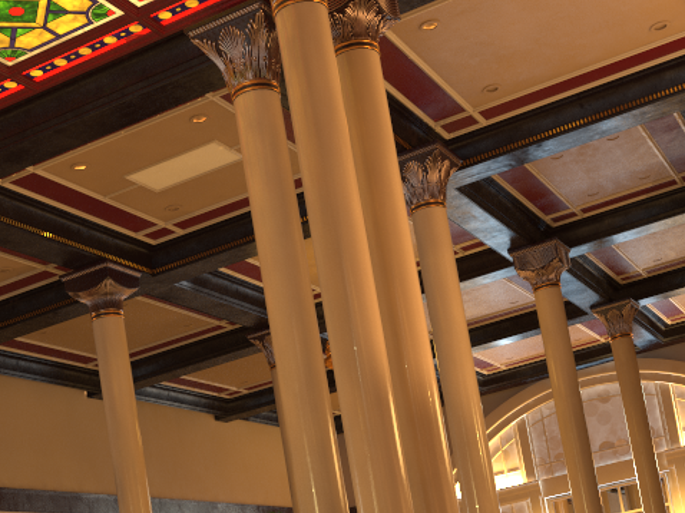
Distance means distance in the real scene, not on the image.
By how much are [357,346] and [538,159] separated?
6179 millimetres

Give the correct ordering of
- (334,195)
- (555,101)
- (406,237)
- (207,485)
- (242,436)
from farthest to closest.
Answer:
(242,436) → (207,485) → (555,101) → (406,237) → (334,195)

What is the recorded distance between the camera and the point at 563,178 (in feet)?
49.4

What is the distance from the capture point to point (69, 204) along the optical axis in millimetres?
13236

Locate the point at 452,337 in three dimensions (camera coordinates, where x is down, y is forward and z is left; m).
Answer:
(0.78, 12.16, -1.07)

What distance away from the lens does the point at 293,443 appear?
8833 mm

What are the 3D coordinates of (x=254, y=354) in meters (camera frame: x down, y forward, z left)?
(1.58, 20.19, 1.40)

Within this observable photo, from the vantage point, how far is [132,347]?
18.6 meters

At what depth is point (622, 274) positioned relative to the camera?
64.0ft

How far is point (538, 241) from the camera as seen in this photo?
1643cm

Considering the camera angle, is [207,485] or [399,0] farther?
[207,485]

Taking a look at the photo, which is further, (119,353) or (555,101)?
(119,353)

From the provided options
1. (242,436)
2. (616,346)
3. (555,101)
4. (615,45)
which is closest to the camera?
(615,45)

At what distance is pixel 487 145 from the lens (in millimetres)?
13270

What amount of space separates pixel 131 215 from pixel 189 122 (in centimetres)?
218

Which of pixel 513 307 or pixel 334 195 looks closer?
pixel 334 195

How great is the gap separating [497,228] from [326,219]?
754 centimetres

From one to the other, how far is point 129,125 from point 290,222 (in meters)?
2.45

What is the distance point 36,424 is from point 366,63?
1089cm

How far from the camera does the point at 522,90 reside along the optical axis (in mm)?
12585

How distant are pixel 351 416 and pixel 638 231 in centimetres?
962

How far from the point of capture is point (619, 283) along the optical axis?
19924mm

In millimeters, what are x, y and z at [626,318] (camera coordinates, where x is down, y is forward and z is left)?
(975, 19752, -4496)
